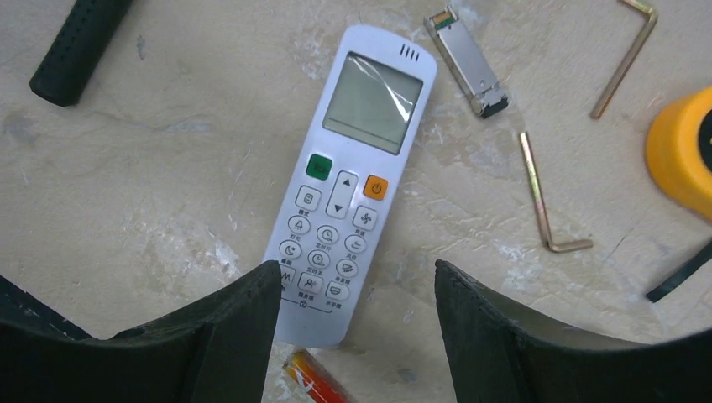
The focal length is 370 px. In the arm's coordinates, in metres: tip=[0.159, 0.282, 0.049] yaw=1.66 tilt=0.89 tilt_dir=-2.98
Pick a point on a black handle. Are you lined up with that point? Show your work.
Black handle: at (60, 79)
Spot straight below the gripper: (360, 268)
Error right in the picture ≈ -0.148 m
Error up in the picture ≈ 0.091 m
Picture right, in the arm's axes = (cos(yaw), sin(yaw)) = (cos(1.66), sin(1.66)) = (-0.089, 0.996)
Picture up, in the arm's axes = (-sin(yaw), cos(yaw)) = (-0.996, -0.089)
Move = error right · picture right + error up · picture up = -0.148 · (-0.089, 0.996) + 0.091 · (-0.996, -0.089) = (-0.077, -0.156) m
Target = tip + move = (0.159, 0.282) + (-0.077, -0.156) = (0.082, 0.126) m
Length of the move = √((-0.077)² + (-0.156)²) = 0.174 m
Lined up (within 0.02 m)? 0.174 ≥ 0.02, so no
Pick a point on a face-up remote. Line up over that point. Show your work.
Face-up remote: at (339, 195)
Spot straight below the gripper: (360, 268)
Error right in the picture ≈ -0.009 m
Error up in the picture ≈ 0.032 m
Picture right, in the arm's axes = (cos(yaw), sin(yaw)) = (cos(1.66), sin(1.66)) = (-0.089, 0.996)
Picture up, in the arm's axes = (-sin(yaw), cos(yaw)) = (-0.996, -0.089)
Move = error right · picture right + error up · picture up = -0.009 · (-0.089, 0.996) + 0.032 · (-0.996, -0.089) = (-0.031, -0.012) m
Target = tip + move = (0.159, 0.282) + (-0.031, -0.012) = (0.128, 0.270) m
Length of the move = √((-0.031)² + (-0.012)²) = 0.033 m
Lined up to begin with (within 0.02 m)? 0.033 ≥ 0.02, so no
